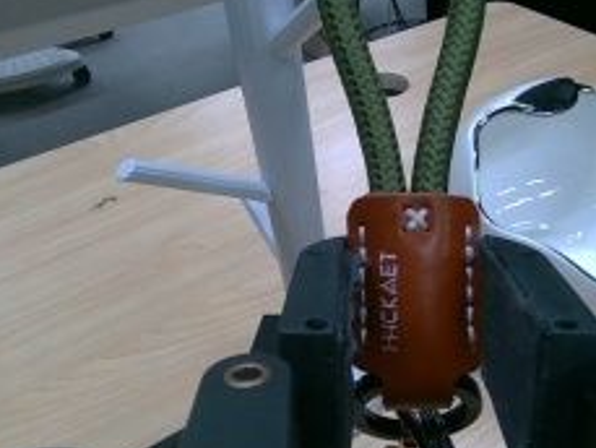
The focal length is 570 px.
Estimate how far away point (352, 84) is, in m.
0.101
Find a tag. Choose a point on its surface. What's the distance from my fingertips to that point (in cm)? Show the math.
Where the fingertips would meet: pixel (407, 290), depth ≈ 11.4 cm
Tag: pixel (409, 230), depth ≈ 9.5 cm
Ahead = object depth - fingertip depth = 9.5 - 11.4 = -1.9 cm
Right of the fingertips ≈ -0.1 cm
Down from the fingertips ≈ -1.1 cm
Total distance = sqrt(ahead^2 + right^2 + down^2) = sqrt((-1.9)^2 + (-0.1)^2 + (-1.1)^2) = 2.2 cm
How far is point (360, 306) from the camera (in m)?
0.096
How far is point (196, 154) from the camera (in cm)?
45.8
